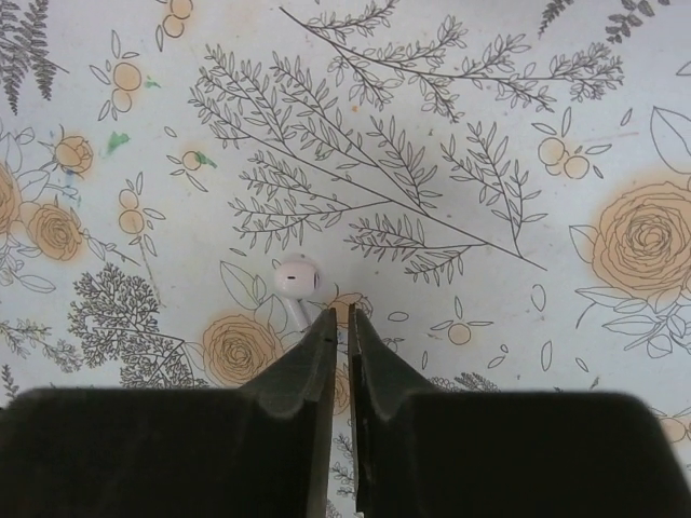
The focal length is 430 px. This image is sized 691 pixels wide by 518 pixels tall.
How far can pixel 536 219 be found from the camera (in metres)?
0.156

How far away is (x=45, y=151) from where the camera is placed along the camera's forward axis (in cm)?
19.0

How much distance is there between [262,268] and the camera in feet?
0.598

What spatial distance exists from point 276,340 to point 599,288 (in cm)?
13.2

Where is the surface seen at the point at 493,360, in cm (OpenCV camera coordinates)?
(6.0, 4.0, 17.2)

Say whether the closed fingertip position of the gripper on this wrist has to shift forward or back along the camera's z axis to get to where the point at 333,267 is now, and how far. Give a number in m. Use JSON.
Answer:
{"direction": "forward", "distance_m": 0.027}

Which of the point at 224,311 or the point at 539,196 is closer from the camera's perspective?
the point at 539,196

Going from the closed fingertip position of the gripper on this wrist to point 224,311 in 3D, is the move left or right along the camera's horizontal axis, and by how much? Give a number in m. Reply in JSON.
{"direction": "left", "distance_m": 0.054}

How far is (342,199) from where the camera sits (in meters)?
0.169

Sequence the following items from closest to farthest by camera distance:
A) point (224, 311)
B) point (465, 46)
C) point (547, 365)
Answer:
point (465, 46) < point (547, 365) < point (224, 311)

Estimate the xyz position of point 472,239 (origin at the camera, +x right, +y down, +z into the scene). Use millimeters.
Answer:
(48, -9, 162)

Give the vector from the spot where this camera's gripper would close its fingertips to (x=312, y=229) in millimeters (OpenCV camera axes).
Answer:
(-12, -33, 25)

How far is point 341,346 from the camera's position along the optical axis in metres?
0.184

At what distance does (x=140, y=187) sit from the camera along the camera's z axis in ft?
0.606

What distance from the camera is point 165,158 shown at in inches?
7.05

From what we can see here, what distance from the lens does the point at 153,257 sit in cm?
19.2

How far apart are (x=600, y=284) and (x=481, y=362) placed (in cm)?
5.4

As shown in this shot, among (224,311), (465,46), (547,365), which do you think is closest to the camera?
(465,46)

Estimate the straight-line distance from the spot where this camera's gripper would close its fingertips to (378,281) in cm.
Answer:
3.1

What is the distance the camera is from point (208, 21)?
0.162m

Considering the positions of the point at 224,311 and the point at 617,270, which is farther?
the point at 224,311

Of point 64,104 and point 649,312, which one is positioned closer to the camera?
point 649,312

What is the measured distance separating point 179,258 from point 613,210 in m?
0.175

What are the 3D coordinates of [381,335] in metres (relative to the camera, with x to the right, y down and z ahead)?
(0.015, 0.030, 0.179)

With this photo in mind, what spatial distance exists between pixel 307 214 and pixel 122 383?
133mm

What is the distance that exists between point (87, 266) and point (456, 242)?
6.66 inches

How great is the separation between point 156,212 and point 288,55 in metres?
0.088
